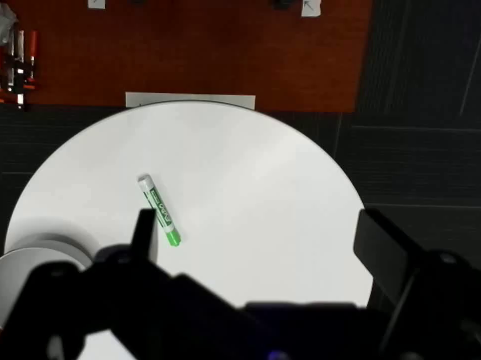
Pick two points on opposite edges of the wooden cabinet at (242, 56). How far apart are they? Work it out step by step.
True size ≈ 105.7 cm
Opposite edges: (38, 56), (364, 56)
Apparent size = 364 - 38 = 326 px
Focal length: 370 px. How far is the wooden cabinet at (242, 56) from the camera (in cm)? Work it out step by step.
Depth = focal length × true size / apparent size = 370 × 105.7 / 326 = 120.0 cm
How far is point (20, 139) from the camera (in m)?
1.284
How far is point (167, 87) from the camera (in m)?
1.224
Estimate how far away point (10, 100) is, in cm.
122.0
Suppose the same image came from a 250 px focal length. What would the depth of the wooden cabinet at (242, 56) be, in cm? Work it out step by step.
Depth = focal length × true size / apparent size = 250 × 105.7 / 326 = 81.1 cm
